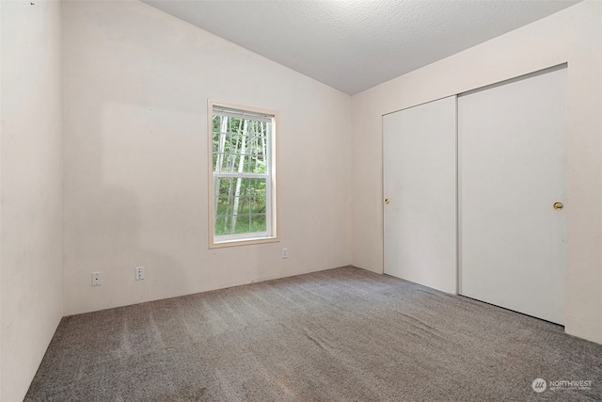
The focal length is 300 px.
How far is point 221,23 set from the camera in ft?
10.1

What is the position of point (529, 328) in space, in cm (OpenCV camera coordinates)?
(179, 99, 232)

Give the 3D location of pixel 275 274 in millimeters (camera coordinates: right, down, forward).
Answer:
(-327, 927, 3748)

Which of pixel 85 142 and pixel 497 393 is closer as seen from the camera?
pixel 497 393

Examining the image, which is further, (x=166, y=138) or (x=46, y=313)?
(x=166, y=138)

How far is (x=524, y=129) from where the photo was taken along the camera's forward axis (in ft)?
8.36

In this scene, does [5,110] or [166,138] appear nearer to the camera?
[5,110]

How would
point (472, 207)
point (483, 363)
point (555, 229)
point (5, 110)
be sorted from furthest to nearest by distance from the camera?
point (472, 207) → point (555, 229) → point (483, 363) → point (5, 110)

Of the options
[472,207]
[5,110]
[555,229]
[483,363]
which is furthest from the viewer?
[472,207]

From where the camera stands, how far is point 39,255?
1872 millimetres

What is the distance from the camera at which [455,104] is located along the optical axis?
3.04 meters

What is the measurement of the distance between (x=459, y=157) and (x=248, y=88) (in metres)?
2.47

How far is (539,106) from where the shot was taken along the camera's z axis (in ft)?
8.03

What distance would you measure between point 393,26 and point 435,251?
2315mm

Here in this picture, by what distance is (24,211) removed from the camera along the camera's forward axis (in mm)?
1623

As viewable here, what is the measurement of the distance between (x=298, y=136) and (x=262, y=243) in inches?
57.5

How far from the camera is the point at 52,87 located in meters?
2.25

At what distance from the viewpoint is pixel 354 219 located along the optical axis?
4395 mm

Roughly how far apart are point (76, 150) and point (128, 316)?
5.08 feet

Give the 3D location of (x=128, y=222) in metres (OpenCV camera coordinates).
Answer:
(-1.67, 0.21, 2.87)

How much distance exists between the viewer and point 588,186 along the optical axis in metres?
2.12

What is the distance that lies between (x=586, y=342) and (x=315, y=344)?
190 cm

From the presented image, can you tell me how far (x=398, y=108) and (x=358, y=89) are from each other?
75 cm
